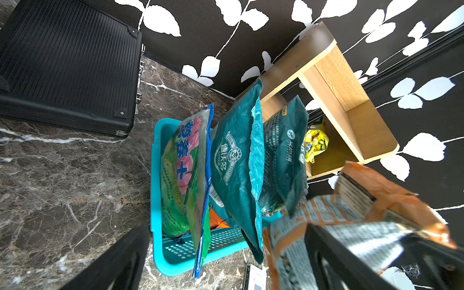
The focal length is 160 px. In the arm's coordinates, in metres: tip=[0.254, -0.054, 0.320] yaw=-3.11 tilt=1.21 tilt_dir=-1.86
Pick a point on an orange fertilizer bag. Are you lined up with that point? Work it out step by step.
Orange fertilizer bag: pixel (369, 212)
Going straight down, the gripper lands at: (119, 254)
Gap right in the image ≈ 0.189 m
Gap up in the image ≈ 0.032 m
Image right, in the arm's axes = (cos(yaw), sin(yaw)) = (cos(-3.11), sin(-3.11)) = (-1.000, -0.032)
Image up, in the arm's axes = (-sin(yaw), cos(yaw)) = (0.032, -1.000)
Move = gap right × image right + gap up × image up = 0.189 × (-1.000, -0.032) + 0.032 × (0.032, -1.000) = (-0.188, -0.038) m
Goal = tip + move = (0.254, -0.054) + (-0.188, -0.038) = (0.066, -0.092) m
Distance to move = √((-0.188)² + (-0.038)²) = 0.192 m
Lined up (within 0.02 m)? 0.192 ≥ 0.02, so no
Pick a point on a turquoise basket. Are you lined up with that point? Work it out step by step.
Turquoise basket: pixel (173, 256)
Going straight down, the gripper lands at: (119, 254)
Gap right in the image ≈ 0.067 m
Gap up in the image ≈ -0.003 m
Image right, in the arm's axes = (cos(yaw), sin(yaw)) = (cos(-3.11), sin(-3.11)) = (-1.000, -0.032)
Image up, in the arm's axes = (-sin(yaw), cos(yaw)) = (0.032, -1.000)
Move = gap right × image right + gap up × image up = 0.067 × (-1.000, -0.032) + (-0.003) × (0.032, -1.000) = (-0.067, 0.001) m
Goal = tip + move = (0.254, -0.054) + (-0.067, 0.001) = (0.187, -0.053) m
Distance to move = √((-0.067)² + 0.001²) = 0.067 m
Lined up (within 0.02 m)? 0.067 ≥ 0.02, so no
